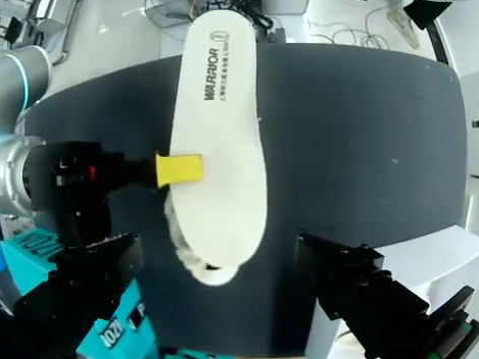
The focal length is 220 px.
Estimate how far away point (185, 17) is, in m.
0.923
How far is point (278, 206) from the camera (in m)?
0.332
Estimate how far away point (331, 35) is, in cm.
91.2
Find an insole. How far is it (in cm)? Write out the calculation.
Location: (217, 126)
Edges: (170, 140), (259, 138)
Span in pixels = √((259 − 170)² + (140 − 138)²) = 89 px
Actual span ≈ 7.5 cm
Depth = focal length × actual span / span in pixels = 220 × 7.5 / 89 = 18.5 cm
